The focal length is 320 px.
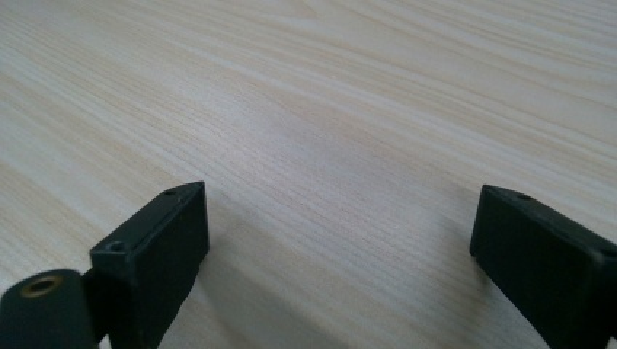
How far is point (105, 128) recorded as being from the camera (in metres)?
0.127

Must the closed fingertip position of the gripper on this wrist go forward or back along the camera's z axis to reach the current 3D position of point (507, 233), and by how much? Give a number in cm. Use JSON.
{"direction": "back", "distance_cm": 3.8}

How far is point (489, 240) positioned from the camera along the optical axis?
0.081 m

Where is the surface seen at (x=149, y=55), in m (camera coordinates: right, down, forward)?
(-0.073, -0.055, 0.145)

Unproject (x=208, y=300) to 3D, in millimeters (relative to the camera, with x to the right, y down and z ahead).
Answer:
(-30, 39, 97)

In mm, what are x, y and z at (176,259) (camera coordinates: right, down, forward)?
(-28, 19, 68)

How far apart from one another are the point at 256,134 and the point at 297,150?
0.018m

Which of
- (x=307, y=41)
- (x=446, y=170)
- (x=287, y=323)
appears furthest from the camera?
(x=307, y=41)

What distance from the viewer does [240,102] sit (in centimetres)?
13.2

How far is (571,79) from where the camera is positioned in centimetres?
13.6

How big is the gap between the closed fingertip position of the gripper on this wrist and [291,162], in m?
0.020

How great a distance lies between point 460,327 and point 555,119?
0.304 feet

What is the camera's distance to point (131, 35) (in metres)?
0.152

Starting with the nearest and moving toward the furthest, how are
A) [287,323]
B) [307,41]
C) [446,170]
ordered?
1. [287,323]
2. [446,170]
3. [307,41]

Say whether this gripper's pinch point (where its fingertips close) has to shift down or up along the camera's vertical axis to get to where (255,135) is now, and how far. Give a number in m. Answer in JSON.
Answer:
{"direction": "up", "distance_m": 0.022}

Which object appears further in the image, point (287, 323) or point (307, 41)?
point (307, 41)

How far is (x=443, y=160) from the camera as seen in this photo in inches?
4.65

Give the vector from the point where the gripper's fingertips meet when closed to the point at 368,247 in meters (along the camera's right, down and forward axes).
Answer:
(0.011, 0.018, -0.009)

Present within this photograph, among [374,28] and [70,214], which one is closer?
[70,214]

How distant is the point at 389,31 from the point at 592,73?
0.090m

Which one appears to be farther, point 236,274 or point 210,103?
point 210,103

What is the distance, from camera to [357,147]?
121mm

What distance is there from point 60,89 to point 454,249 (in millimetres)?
171

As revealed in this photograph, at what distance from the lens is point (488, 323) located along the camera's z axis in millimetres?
93

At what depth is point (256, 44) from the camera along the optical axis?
0.148 meters

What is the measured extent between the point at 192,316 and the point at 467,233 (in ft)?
0.302

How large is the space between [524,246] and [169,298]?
77mm
